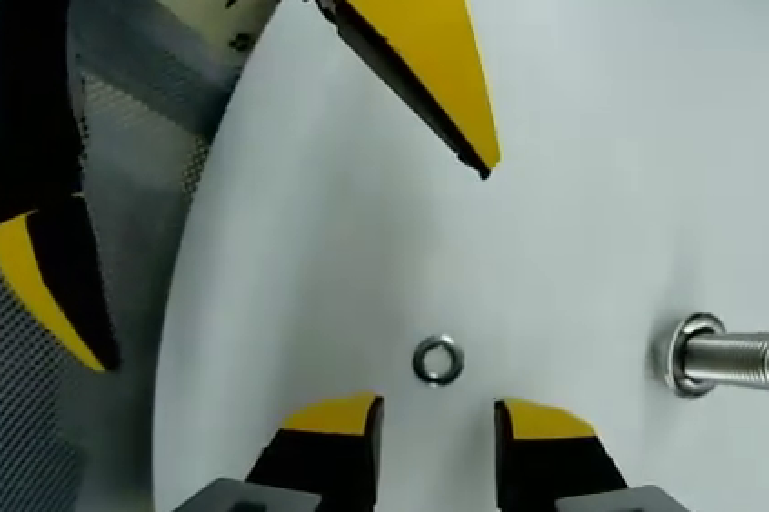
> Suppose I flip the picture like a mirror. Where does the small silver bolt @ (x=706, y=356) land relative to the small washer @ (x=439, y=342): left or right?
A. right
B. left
B. left
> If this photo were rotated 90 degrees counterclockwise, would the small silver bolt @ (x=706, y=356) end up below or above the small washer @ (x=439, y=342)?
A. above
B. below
A. above
